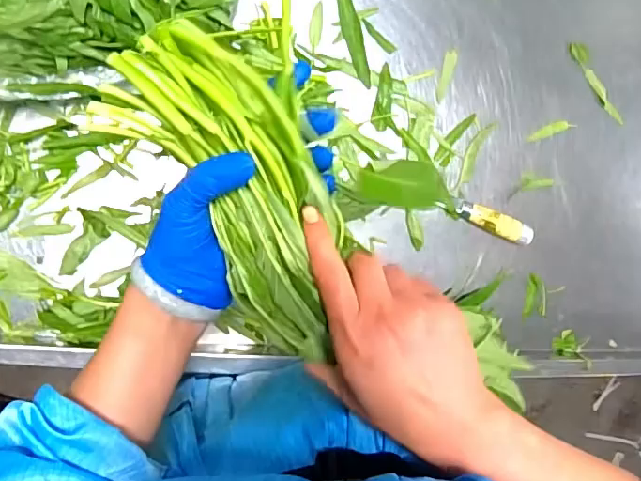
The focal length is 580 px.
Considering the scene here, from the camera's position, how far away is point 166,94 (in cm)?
31.6

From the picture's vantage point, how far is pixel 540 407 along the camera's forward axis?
157.6cm

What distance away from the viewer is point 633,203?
0.703 m

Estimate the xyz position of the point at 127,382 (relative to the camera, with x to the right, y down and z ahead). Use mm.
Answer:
(-127, 93, 358)

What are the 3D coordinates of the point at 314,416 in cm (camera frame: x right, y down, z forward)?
(-0.2, 12.2, 38.8)

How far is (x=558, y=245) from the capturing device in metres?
0.688

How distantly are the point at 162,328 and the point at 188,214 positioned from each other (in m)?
0.084

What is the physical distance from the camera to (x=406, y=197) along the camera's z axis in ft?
1.321

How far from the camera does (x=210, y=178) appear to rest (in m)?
0.323

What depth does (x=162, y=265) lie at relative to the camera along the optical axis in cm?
36.0

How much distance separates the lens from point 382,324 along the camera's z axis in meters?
0.319

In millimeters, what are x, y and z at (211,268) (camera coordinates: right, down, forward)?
(-69, 18, 363)

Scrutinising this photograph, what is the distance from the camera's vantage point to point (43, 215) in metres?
0.546

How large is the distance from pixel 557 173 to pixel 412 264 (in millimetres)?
227

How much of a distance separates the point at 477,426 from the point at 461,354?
1.73 inches
